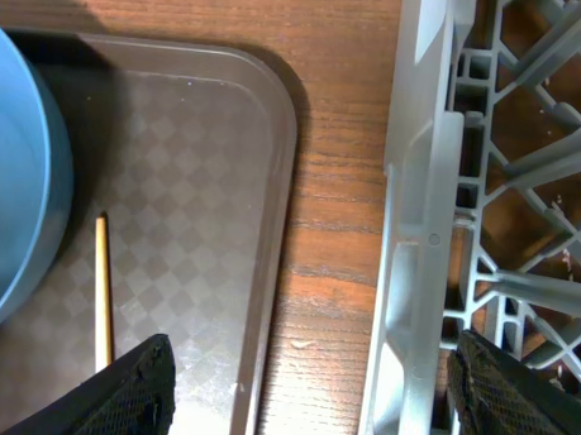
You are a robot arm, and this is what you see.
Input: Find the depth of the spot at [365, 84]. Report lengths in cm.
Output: Relative to the camera, the spot at [365, 84] sits at a depth of 23.0 centimetres.
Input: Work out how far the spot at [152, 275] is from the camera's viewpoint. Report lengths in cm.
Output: The range from the camera to the spot at [152, 275] is 23.4 centimetres.
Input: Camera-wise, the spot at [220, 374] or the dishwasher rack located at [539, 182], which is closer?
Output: Of the spot at [220, 374] and the dishwasher rack located at [539, 182], the camera is closer to the dishwasher rack located at [539, 182].
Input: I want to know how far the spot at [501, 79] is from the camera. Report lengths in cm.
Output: The depth at the spot at [501, 79] is 20.6 centimetres.
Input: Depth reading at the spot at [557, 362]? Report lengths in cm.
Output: Seen from the camera, the spot at [557, 362] lies at a depth of 19.6 centimetres.
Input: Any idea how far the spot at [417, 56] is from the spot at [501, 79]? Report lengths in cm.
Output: The straight-line distance between the spot at [417, 56] and the spot at [501, 79] is 6.9 centimetres.
